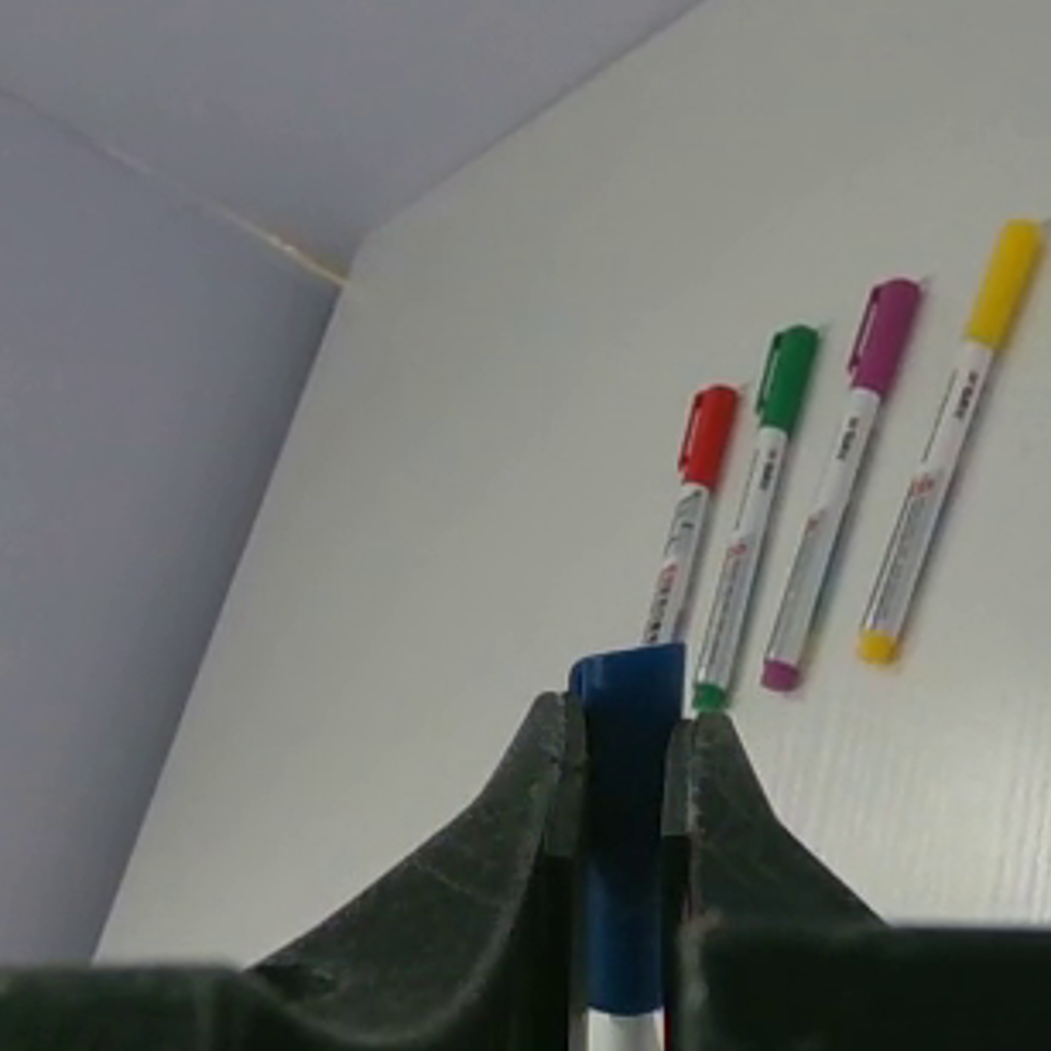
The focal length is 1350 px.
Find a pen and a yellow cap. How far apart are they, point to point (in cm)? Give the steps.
Pen: pixel (878, 344), depth ≈ 43.1 cm
Yellow cap: pixel (1025, 241), depth ≈ 40.3 cm
Offset across the image ≈ 4.8 cm
Depth offset = 43.1 - 40.3 = 2.8 cm
Distance = sqrt(offset across the image^2 + depth offset^2) = sqrt(4.8^2 + 2.8^2) = 5.6 cm
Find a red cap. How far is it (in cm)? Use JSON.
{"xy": [713, 412], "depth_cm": 48.5}
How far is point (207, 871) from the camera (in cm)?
66.6
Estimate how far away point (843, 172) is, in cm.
50.3
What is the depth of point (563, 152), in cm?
71.1
